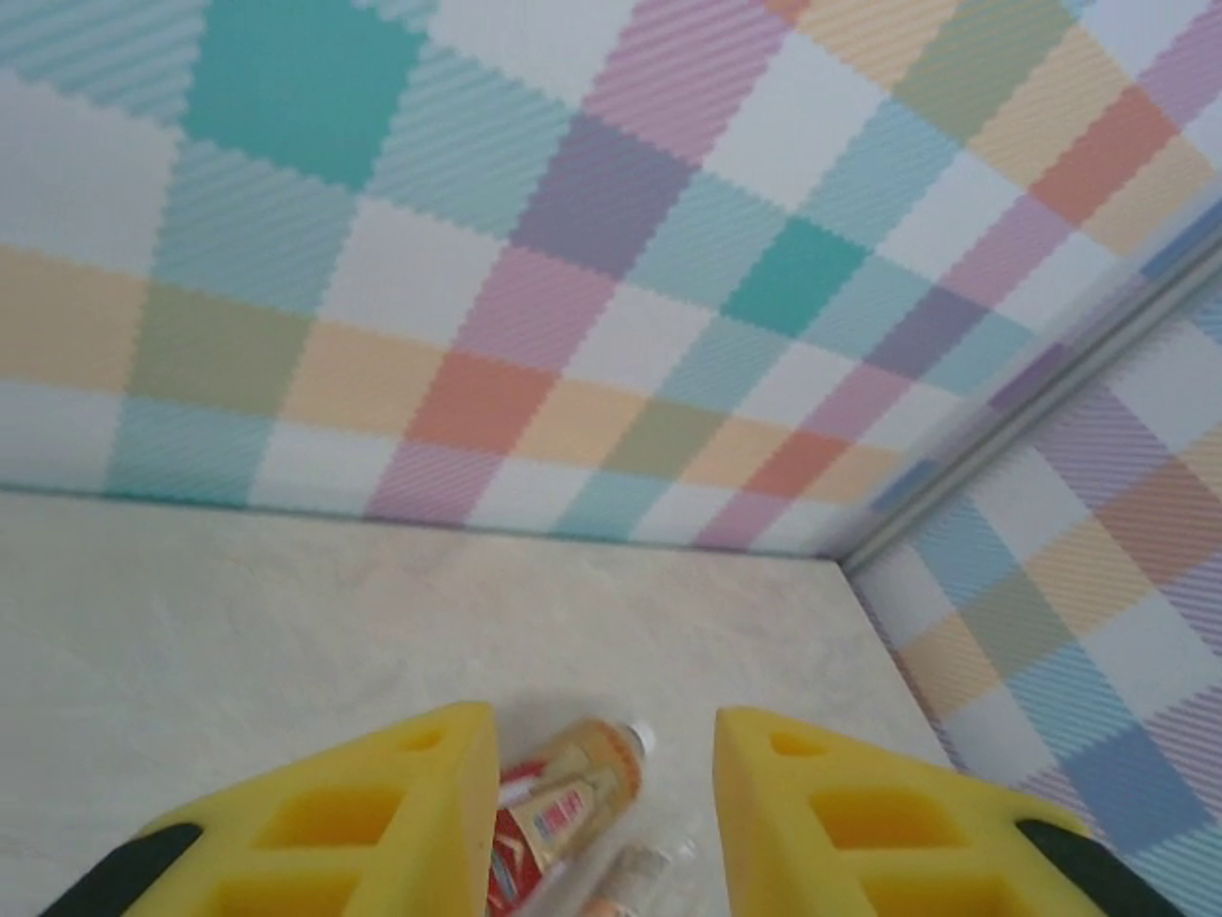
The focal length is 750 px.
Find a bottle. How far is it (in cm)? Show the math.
Location: (575, 784)
Edges: (516, 765), (588, 844)
Size in the image = sqrt((588 - 516)**2 + (844 - 765)**2) = 107 px
True size ~ 6.3 cm
Depth = focal length * true size / size in the image = 750 * 6.3 / 107 = 44.2 cm
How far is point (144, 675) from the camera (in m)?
0.422
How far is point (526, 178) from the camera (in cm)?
42.1
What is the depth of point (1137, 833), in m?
0.668
